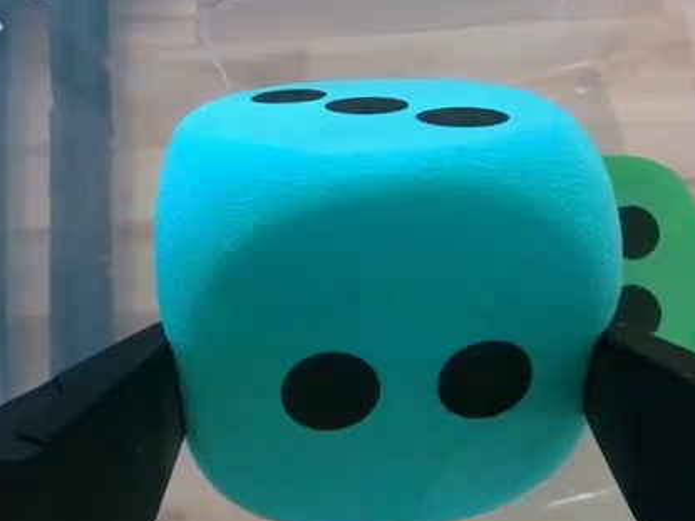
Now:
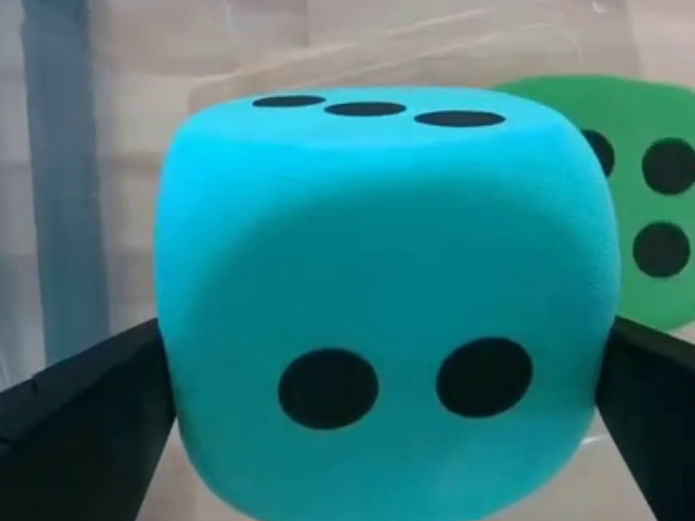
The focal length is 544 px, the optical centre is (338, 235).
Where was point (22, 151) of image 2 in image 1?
[41, 220]
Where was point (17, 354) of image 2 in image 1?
hidden
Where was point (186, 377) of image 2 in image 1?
moved
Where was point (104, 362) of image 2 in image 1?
on the gripper
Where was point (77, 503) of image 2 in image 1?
on the gripper
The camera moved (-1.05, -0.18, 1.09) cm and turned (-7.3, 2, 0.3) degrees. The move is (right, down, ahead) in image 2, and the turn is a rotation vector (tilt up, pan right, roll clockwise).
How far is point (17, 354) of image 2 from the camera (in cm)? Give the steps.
Same point in image 1: hidden, so can't triangulate
Estimated depth ≈ 24.9 cm
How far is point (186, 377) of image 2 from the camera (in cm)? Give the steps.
Same point in image 1: it moved, so can't triangulate
Estimated depth ≈ 8.6 cm
